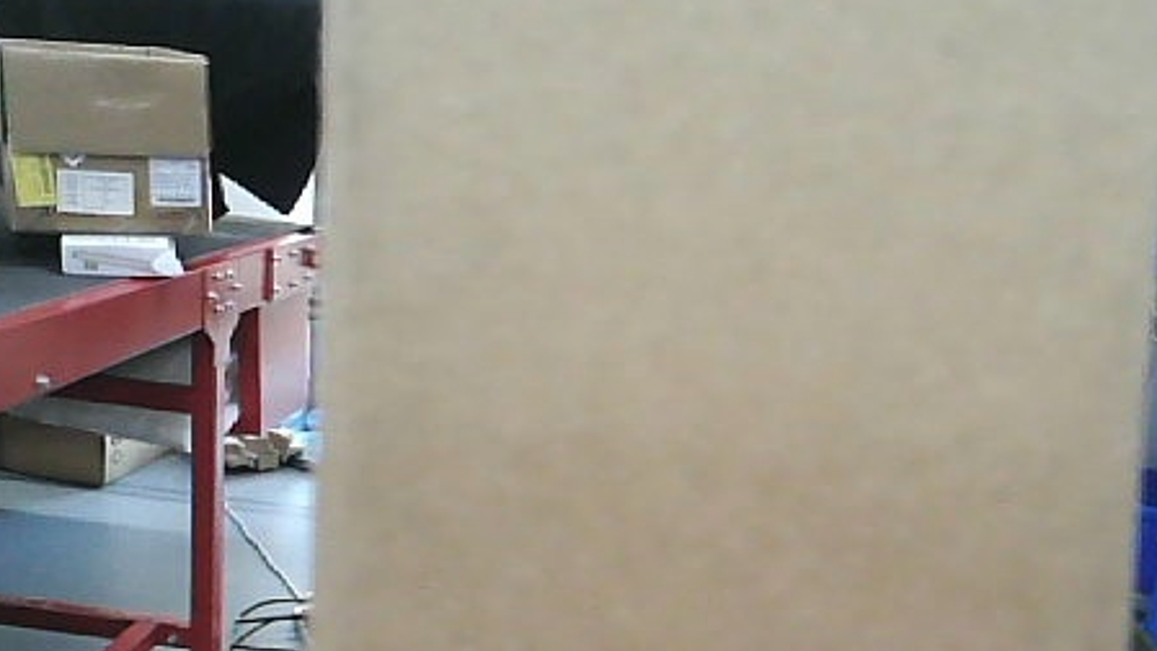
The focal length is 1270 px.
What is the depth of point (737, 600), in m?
0.074
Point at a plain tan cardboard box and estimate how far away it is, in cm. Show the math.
Position in the image: (745, 233)
Endpoints: (326, 492), (1129, 519)
Size in the image = √((1129 − 326)² + (519 − 492)²) = 803 px
Real size ≈ 4.7 cm
Depth = focal length × real size / size in the image = 1270 × 4.7 / 803 = 7.4 cm
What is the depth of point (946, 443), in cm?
7.3
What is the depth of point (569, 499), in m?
0.074
